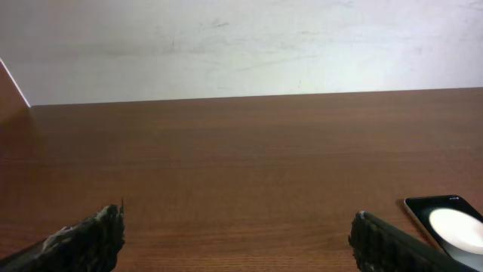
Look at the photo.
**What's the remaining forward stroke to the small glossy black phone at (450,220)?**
Approx. 13.7 cm.

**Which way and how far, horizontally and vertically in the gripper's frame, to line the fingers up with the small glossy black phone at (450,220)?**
Right: 23.9 cm, down: 13.5 cm.

